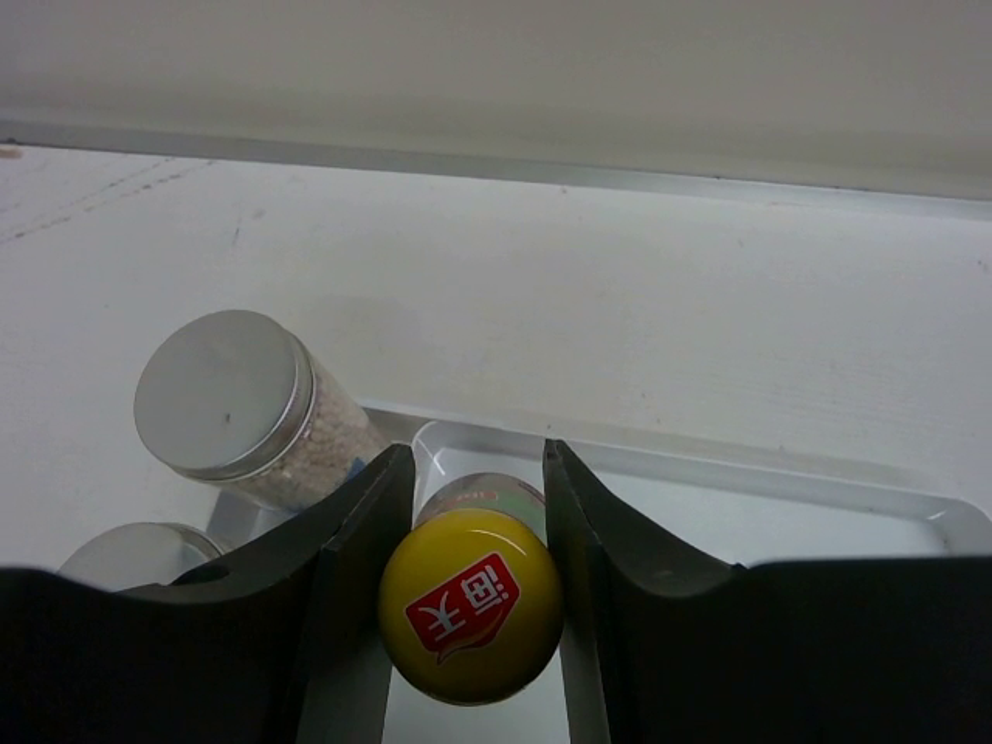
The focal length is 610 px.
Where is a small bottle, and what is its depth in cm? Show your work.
Pixel: (239, 409)
Endpoints: (186, 475), (313, 359)
Span in the image = √((313 - 186)² + (475 - 359)²) = 172 px
Real span ≈ 5.3 cm
Distance from the camera = focal length × real span / span in the image = 610 × 5.3 / 172 = 18.8 cm
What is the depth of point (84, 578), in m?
0.18
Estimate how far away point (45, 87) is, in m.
0.47
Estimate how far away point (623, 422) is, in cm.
33.4
